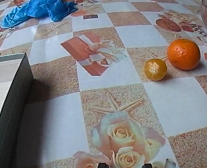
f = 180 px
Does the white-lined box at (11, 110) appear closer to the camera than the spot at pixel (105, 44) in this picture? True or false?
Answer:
true
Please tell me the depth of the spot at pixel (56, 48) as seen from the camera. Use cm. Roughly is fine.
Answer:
around 24 centimetres
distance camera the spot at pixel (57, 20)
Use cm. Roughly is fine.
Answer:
around 31 centimetres
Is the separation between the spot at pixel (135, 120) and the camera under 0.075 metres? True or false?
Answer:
false
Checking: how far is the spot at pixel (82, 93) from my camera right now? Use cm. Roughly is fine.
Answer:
around 17 centimetres
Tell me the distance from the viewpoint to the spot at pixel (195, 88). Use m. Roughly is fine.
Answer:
around 0.18 metres
